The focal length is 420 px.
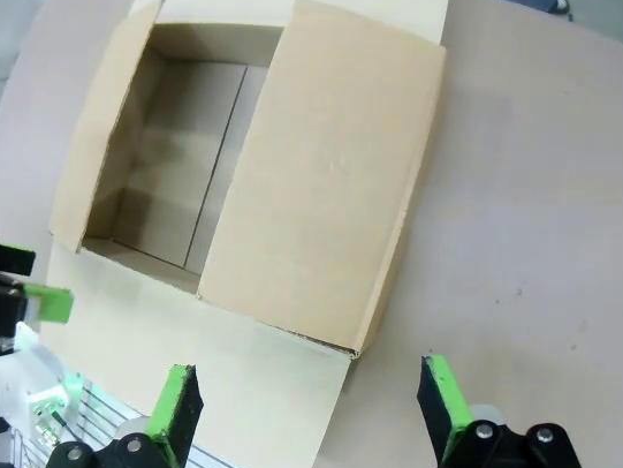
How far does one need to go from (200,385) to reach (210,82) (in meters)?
0.337

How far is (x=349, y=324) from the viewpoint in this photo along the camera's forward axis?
286mm

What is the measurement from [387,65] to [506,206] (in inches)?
6.97

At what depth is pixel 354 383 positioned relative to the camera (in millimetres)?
387

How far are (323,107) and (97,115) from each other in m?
0.219

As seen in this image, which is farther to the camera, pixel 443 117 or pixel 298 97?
pixel 443 117

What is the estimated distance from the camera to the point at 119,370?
1.164 ft

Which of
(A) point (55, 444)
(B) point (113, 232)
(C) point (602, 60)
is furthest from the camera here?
(A) point (55, 444)

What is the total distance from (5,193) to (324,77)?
23.95 inches

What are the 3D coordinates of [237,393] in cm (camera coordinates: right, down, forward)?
(-5.9, 12.9, 31.7)

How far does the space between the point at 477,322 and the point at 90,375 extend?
1.265ft

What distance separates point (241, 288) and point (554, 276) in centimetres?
28.2

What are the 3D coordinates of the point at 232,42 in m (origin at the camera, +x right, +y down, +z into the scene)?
(-0.079, -0.197, 0.390)

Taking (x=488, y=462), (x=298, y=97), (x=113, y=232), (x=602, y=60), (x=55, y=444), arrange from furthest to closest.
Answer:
(x=55, y=444) > (x=113, y=232) > (x=602, y=60) > (x=298, y=97) > (x=488, y=462)

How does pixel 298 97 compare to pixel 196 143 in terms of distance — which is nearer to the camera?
pixel 298 97

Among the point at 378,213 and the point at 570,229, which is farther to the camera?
the point at 570,229

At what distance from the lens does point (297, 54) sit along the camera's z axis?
11.02 inches

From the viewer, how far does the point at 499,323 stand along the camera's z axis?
0.354 m

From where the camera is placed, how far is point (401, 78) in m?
0.283

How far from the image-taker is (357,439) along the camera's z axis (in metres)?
0.381

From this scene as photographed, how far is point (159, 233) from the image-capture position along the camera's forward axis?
461 mm

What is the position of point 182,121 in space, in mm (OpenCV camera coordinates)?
(-152, -135, 467)

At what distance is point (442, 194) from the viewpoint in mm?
379
